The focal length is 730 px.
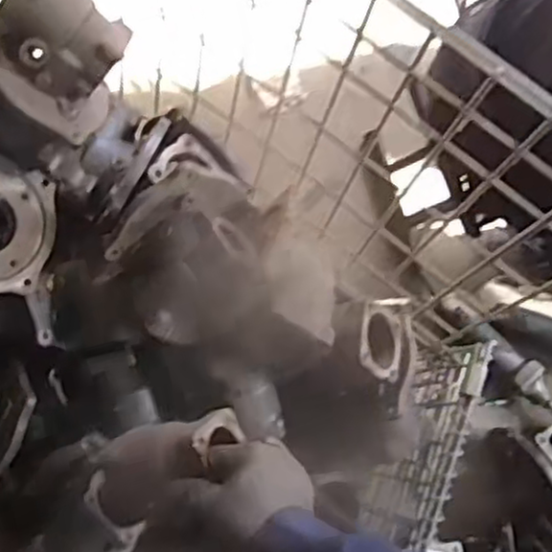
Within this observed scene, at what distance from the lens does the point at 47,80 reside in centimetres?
73.9

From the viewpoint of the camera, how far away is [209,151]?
871mm

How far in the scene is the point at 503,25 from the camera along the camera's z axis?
3.580ft

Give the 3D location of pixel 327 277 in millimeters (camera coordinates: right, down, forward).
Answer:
(52, 2, 808)

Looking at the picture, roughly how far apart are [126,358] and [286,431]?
0.210 metres

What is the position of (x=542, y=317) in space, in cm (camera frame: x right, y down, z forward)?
(48.4, 8.0, 144.1)

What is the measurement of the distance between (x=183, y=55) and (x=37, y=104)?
6.89 inches

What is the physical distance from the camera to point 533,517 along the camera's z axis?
1.239 m

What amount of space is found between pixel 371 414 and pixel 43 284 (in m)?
0.410

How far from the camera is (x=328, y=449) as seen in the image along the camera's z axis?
89.6 centimetres

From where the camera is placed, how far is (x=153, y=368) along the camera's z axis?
34.53 inches

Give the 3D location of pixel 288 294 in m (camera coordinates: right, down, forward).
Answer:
(0.010, 0.019, 0.738)

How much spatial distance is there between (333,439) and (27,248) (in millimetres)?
425

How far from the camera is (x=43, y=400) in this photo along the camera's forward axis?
88.6cm

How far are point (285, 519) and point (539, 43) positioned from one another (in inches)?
31.28

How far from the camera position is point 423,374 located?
933mm

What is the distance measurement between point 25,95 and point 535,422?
103.6 cm

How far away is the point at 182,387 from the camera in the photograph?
2.952ft
